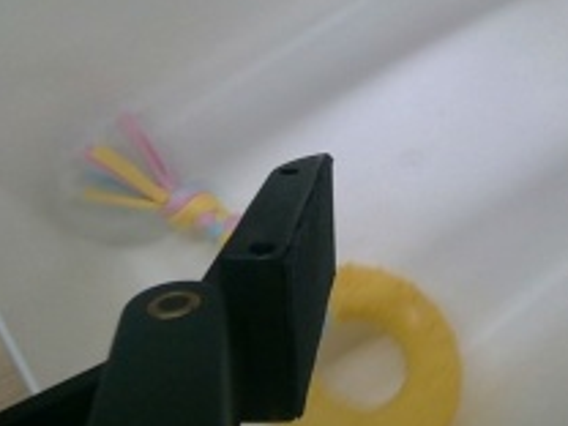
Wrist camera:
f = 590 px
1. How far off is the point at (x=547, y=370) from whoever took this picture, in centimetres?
21.6 centimetres
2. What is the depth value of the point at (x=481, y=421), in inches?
8.5 inches
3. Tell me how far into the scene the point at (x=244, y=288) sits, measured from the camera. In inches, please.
3.0 inches
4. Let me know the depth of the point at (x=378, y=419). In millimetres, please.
216 millimetres
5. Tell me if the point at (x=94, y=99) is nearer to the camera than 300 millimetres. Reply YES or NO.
YES
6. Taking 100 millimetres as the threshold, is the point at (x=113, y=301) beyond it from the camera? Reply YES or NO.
YES
